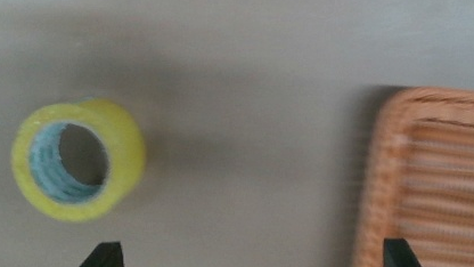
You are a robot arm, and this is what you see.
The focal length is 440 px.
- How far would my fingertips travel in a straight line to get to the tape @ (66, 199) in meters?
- Approx. 0.285 m.
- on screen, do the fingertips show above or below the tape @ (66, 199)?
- Below.
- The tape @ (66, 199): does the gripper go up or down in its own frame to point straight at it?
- Down.
